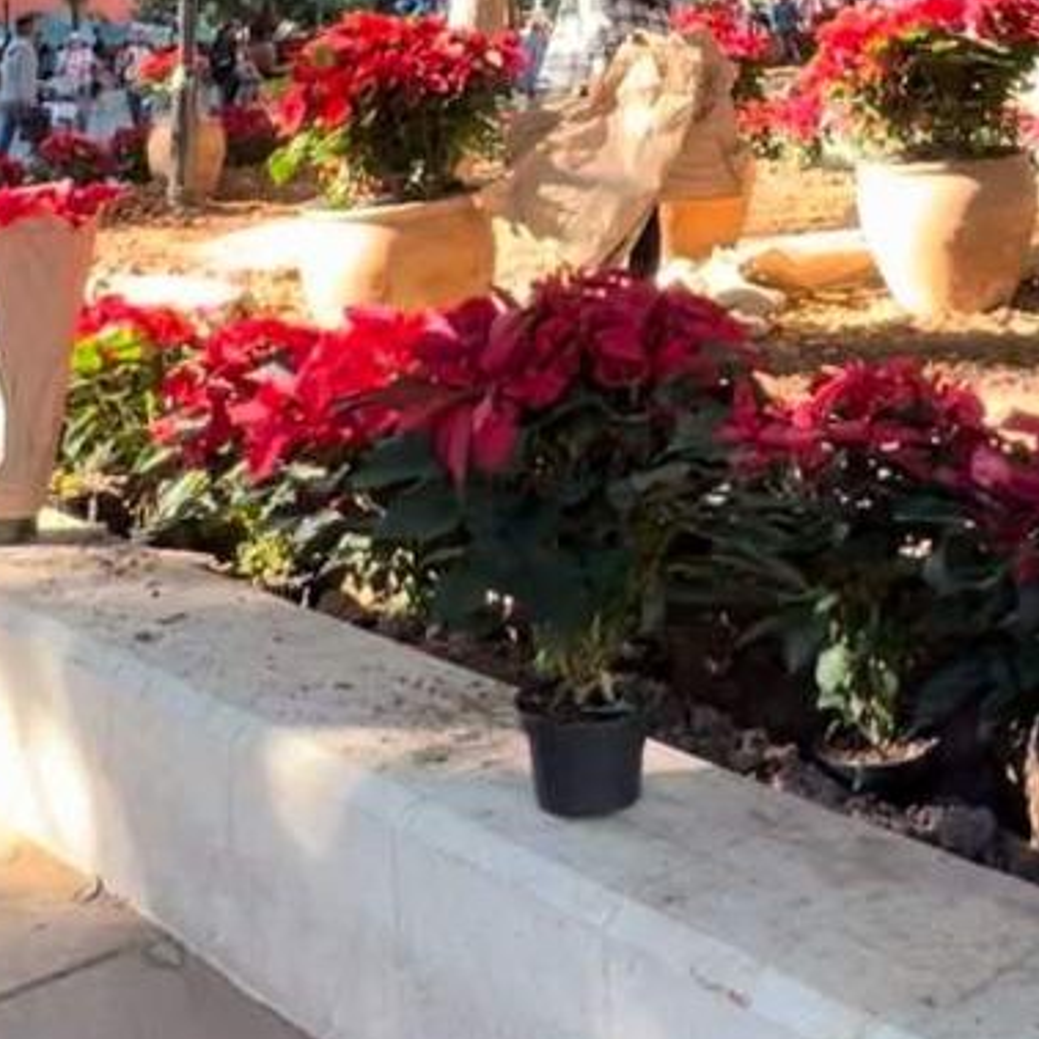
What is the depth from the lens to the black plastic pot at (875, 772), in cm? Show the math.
Edge pixels: (813, 767), (939, 755)
Actual size parallel to the image plane ≈ 17.4 cm
Apparent size = √((939 - 813)² + (767 - 755)²) = 127 px
Focal length ≈ 1990 px
Distance = focal length × actual size / apparent size = 1990 × 17.4 / 127 = 272.6 cm
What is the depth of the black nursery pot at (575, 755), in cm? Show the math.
Edge pixels: (523, 733), (647, 734)
Actual size parallel to the image plane ≈ 14.2 cm
Apparent size = √((647 - 523)² + (734 - 733)²) = 124 px
Distance = focal length × actual size / apparent size = 1990 × 14.2 / 124 = 227.9 cm
